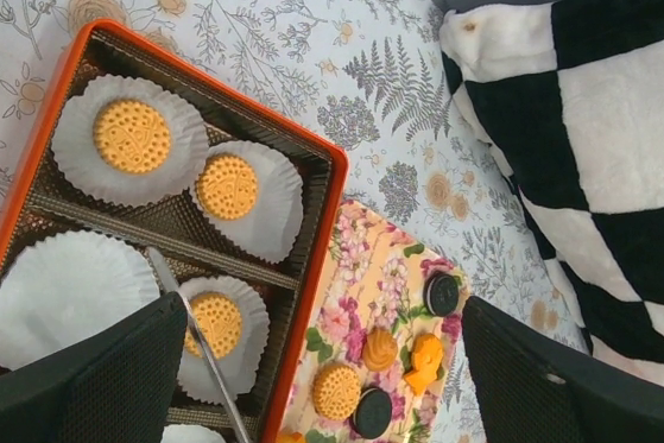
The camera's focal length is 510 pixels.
Scanning the photo from its left edge to its right, does the centre come after or before the round tan cookie near (132, 131)? Answer: after
If this photo were flipped left to right, which half would the part of the tray near (83, 214) appear in, left or right? Answer: right
